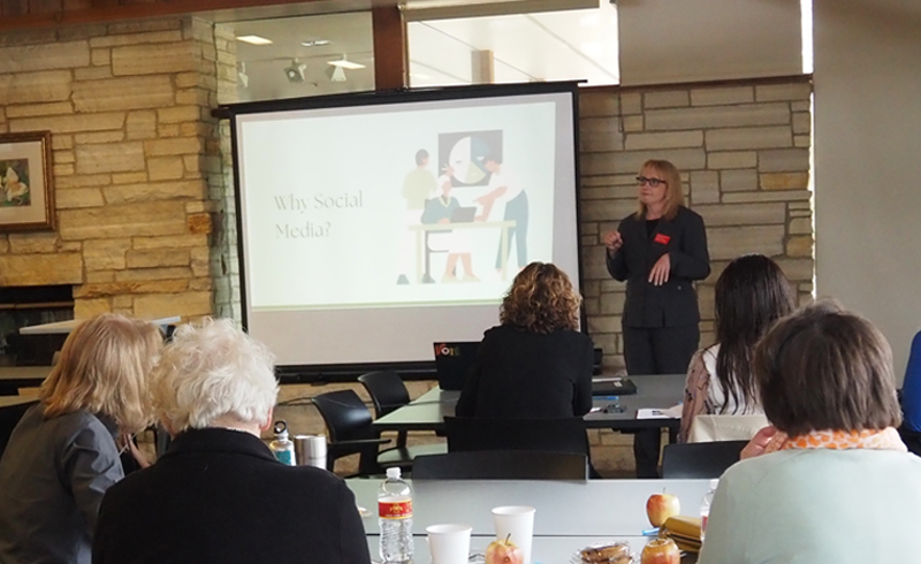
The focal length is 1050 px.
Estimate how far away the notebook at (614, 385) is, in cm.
428.9
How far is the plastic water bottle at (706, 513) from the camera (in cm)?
215.2
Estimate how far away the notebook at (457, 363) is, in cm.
441.0
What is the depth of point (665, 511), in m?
2.23
